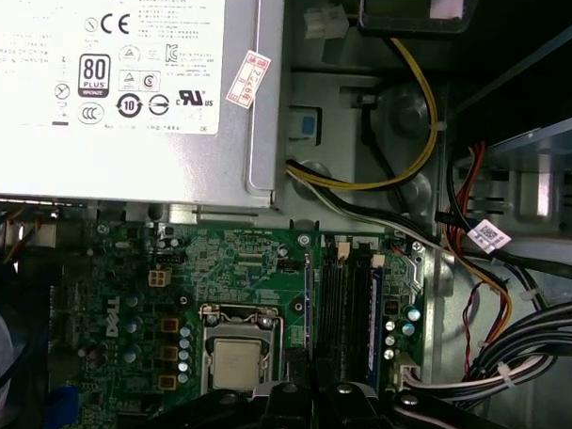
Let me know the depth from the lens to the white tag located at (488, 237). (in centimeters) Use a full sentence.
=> The camera sees the white tag located at (488, 237) at a depth of 16.2 centimeters.
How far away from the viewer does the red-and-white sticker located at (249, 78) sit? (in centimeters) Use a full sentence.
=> The depth of the red-and-white sticker located at (249, 78) is 10.1 centimeters.
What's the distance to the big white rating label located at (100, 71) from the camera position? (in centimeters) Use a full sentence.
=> From where the picture was taken, the big white rating label located at (100, 71) is about 10.2 centimeters away.
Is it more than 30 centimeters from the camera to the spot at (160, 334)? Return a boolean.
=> false
